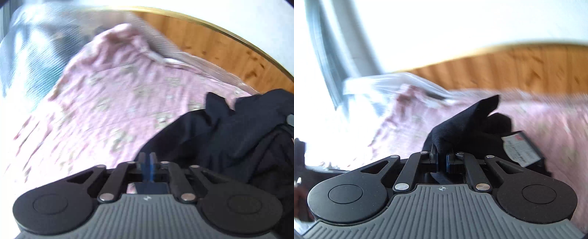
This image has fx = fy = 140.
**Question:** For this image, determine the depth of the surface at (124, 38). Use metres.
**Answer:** Roughly 0.421 m.

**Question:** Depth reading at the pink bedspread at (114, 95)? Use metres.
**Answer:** It's about 0.407 m away.

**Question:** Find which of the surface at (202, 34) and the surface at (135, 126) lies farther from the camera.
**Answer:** Looks like the surface at (202, 34).

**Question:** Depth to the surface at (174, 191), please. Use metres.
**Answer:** The depth is 0.064 m.

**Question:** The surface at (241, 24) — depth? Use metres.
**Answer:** Estimated at 0.309 m.

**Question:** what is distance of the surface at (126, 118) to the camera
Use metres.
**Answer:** 0.359 m, roughly.

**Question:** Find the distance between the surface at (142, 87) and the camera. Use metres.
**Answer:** That's 0.443 m.

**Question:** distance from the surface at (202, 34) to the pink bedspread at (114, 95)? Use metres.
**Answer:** Straight line: 0.400 m.

